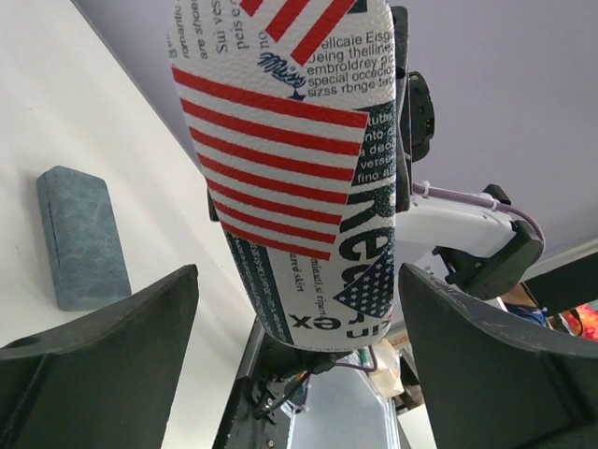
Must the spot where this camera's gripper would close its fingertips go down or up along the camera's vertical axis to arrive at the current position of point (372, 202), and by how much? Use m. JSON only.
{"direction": "up", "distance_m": 0.024}

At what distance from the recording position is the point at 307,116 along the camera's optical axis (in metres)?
0.099

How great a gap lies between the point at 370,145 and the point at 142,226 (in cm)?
48.3

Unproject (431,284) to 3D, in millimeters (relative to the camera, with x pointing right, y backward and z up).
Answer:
(42, -116, -19)

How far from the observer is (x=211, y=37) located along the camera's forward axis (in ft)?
0.298

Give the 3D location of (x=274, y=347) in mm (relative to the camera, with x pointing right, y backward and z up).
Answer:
(-42, -608, -207)

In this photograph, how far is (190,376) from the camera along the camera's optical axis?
0.464 m

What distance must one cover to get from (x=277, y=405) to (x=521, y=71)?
70.8cm

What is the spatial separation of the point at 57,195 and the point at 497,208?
481 mm

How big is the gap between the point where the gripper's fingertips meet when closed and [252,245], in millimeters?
27

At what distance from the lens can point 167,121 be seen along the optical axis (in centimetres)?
77.7

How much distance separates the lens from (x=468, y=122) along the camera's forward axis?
2.280ft

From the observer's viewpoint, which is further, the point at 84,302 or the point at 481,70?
the point at 481,70

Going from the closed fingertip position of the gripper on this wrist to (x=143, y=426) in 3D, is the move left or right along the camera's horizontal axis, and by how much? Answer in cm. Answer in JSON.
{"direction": "left", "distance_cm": 4.0}

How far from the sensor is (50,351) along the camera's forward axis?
0.209ft

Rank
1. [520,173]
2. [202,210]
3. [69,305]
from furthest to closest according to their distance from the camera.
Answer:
1. [520,173]
2. [202,210]
3. [69,305]

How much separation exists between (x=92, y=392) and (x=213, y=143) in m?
0.069

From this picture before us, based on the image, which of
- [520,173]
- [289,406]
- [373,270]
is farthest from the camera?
[520,173]

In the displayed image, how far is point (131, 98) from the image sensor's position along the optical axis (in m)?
0.647

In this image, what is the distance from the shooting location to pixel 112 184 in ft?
1.661

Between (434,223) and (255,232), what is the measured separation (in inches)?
11.10

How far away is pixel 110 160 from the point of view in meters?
0.528

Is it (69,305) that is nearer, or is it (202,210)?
(69,305)

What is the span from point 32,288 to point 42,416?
356mm

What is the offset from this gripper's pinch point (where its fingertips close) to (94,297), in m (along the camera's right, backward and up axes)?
(-0.203, -0.213, -0.057)

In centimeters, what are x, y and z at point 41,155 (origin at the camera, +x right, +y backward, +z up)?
(-30.4, -42.7, 8.0)

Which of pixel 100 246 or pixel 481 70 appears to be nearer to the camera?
pixel 100 246
